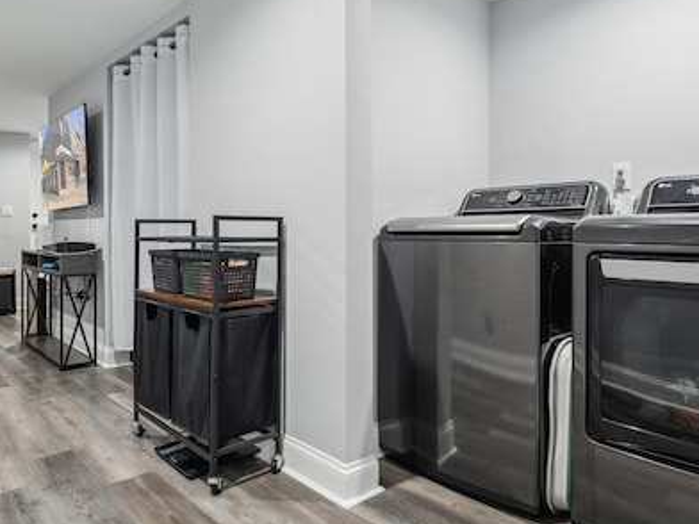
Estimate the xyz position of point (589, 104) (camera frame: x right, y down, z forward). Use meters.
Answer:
(1.10, -0.73, 2.47)

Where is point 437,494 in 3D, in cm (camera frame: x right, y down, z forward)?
(33, 87, 204)

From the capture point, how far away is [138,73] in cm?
335

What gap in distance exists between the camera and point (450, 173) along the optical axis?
102 inches

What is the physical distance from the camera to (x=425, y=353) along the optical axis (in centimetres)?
210

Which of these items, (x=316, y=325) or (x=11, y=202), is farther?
(x=11, y=202)

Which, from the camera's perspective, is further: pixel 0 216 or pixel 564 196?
pixel 0 216

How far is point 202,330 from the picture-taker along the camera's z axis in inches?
81.2

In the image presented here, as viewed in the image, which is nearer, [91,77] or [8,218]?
[91,77]

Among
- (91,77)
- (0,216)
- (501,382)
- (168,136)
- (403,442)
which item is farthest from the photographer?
(0,216)

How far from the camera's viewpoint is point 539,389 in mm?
1765

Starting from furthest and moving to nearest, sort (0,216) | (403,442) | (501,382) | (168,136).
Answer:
(0,216) > (168,136) > (403,442) > (501,382)

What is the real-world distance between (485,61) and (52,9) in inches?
96.2

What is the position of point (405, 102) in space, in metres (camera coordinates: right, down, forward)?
(0.24, -0.71, 2.33)

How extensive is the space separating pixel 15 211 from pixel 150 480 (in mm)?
5738

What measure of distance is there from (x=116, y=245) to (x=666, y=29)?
11.0 ft

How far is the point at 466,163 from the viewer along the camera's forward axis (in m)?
2.68

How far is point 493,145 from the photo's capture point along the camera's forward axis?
2.81 metres

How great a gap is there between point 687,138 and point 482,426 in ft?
4.73

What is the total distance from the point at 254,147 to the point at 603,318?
1.50m

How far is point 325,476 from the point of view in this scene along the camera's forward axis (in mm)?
2011

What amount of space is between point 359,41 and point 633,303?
1.25 meters

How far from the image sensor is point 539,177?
264cm
